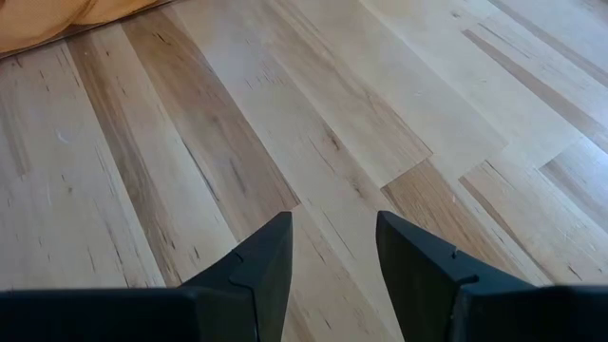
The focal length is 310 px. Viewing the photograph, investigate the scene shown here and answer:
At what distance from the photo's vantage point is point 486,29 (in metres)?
0.24

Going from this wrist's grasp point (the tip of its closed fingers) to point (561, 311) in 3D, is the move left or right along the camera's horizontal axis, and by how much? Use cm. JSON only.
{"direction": "right", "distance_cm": 2.0}

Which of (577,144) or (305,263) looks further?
(577,144)

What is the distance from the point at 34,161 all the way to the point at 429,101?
0.893ft

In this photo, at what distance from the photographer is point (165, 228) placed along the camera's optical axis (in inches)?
7.22

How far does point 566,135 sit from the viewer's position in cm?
20.1

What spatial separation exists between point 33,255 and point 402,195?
221 millimetres

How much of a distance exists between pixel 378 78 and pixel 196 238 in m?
0.17

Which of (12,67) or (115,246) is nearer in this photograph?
(115,246)

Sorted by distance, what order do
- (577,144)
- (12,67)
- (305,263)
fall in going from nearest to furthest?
(305,263) → (577,144) → (12,67)

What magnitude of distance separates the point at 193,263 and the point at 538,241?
0.20 m

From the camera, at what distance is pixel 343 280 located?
6.62 inches

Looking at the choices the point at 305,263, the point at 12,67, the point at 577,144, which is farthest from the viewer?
the point at 12,67

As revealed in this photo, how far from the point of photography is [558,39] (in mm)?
236

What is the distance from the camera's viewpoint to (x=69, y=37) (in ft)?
0.82

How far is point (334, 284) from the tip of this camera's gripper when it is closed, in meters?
0.07

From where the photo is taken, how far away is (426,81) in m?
0.22

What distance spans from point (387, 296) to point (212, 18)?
9.77 inches

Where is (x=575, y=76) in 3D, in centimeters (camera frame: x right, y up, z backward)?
(19.0, 6.9, -22.0)

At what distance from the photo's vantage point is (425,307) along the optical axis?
0.234ft

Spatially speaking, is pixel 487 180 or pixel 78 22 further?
pixel 78 22

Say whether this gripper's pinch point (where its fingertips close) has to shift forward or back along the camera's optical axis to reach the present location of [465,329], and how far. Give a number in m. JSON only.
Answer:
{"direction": "back", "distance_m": 0.053}

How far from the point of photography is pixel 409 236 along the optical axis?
0.08m

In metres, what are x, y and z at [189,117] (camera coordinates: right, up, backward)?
(-0.085, 0.038, -0.216)

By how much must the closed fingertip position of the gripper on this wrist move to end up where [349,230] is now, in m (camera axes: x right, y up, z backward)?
(0.012, -0.015, -0.070)

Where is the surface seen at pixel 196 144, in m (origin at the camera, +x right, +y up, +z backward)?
(-0.077, 0.018, -0.206)

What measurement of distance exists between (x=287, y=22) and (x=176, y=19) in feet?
0.31
